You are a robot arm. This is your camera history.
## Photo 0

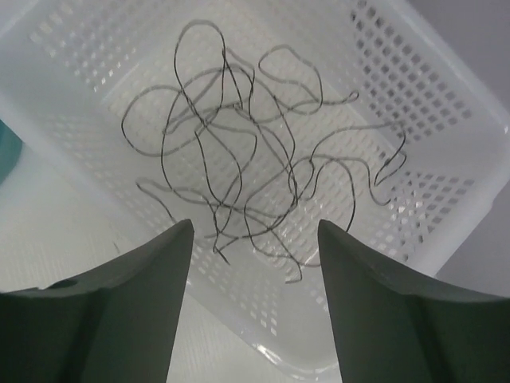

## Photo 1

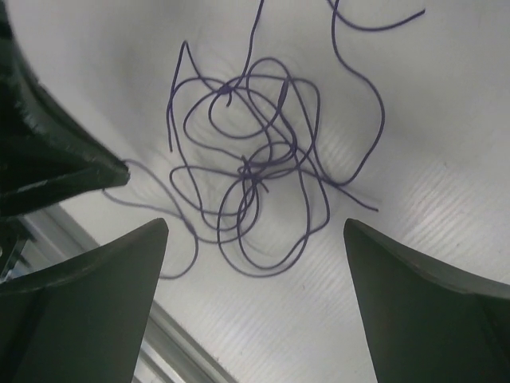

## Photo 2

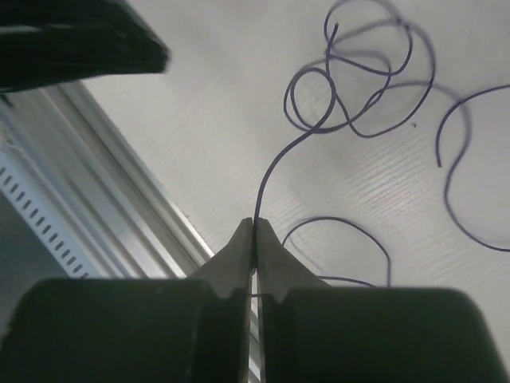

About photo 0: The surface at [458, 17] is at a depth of 0.306 meters.
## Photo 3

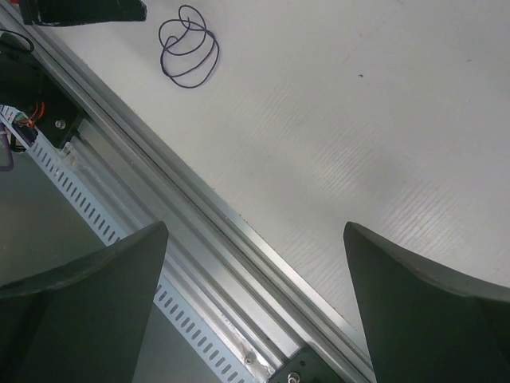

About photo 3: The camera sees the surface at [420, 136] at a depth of 0.293 meters.
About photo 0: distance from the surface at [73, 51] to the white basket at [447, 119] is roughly 0.333 meters
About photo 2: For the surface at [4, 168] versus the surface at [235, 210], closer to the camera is the surface at [235, 210].
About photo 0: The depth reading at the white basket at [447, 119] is 0.276 meters.
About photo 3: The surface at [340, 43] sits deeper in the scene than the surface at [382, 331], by 0.207 meters.
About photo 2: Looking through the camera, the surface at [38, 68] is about 0.119 meters away.
